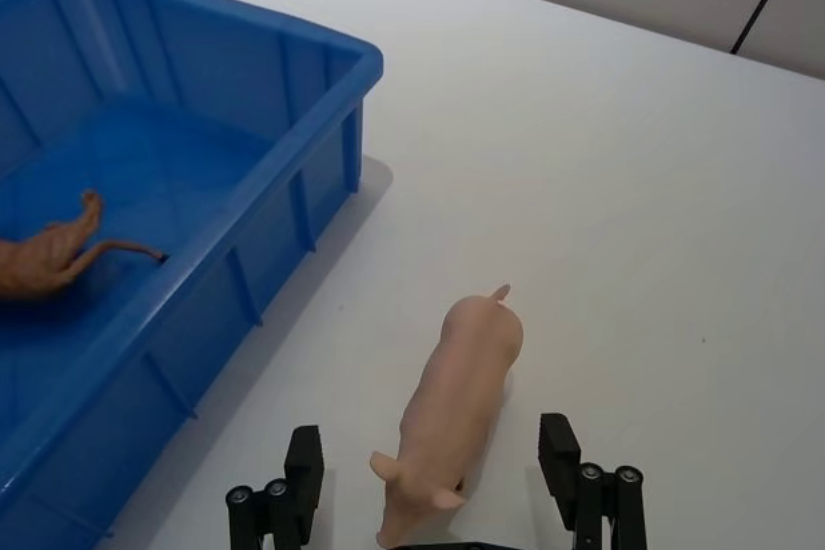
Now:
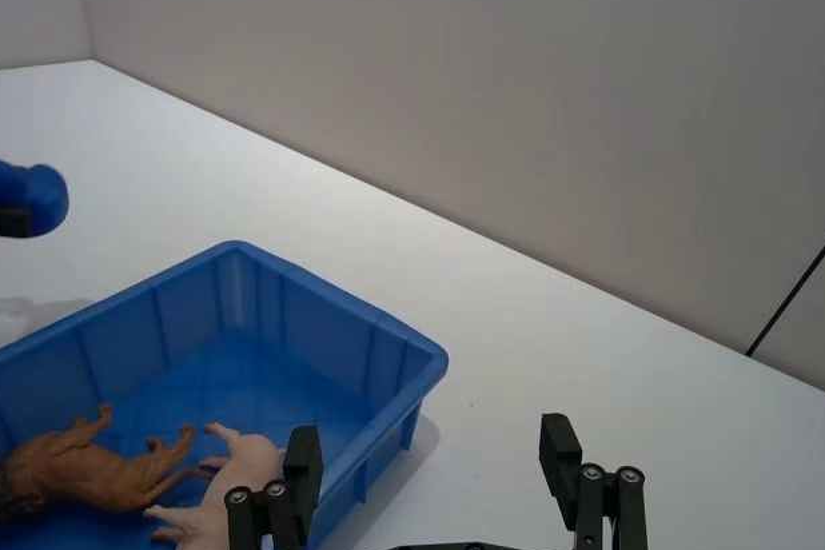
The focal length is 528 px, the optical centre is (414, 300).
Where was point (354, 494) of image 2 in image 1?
[298, 237]
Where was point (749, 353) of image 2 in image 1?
[734, 50]
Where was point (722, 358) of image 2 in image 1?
[705, 59]
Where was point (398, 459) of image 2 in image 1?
[346, 207]
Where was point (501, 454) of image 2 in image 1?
[466, 184]
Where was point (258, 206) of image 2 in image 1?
out of view
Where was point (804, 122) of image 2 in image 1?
out of view
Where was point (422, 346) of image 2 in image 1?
[347, 46]
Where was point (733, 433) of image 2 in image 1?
[722, 130]
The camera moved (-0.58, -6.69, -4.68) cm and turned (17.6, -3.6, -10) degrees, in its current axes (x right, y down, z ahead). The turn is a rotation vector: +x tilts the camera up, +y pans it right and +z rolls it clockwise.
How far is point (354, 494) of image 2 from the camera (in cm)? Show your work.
Match in image 1: (298, 237)
Lens distortion: small
Without the rotation = (298, 237) rotated by (-17.6, 3.6, 10) degrees = (330, 383)
Shift in y = 383 - 494 = -111 px
Pixels from centre = 383 - 300 = 83 px
Depth = (focal length * move down - pixels from centre * move ahead) / shift = (528 * (-6.69) - 83 * (-4.68)) / (-111) = (-3532.32 - (-388.44)) / (-111) = -3143.88 / (-111) = 28.3 cm
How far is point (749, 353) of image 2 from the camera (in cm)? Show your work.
Match in image 1: (734, 50)
Lens distortion: small
Without the rotation = (734, 50) rotated by (-17.6, 3.6, 10) degrees = (778, 279)
Shift in y = 279 - 353 = -74 px
Pixels from centre = 279 - 300 = -21 px
Depth = (focal length * move down - pixels from centre * move ahead) / shift = (528 * (-6.69) - (-21) * (-4.68)) / (-74) = (-3532.32 - 98.28) / (-74) = -3630.6 / (-74) = 49.1 cm
